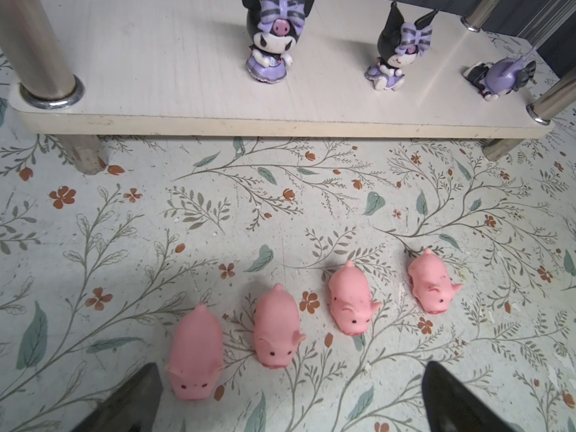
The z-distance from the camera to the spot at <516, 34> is 633 mm.
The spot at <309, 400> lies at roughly 185 mm from the camera.
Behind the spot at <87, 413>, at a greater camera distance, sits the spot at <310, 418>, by 27 mm.
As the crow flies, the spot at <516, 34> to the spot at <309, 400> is 848 mm.
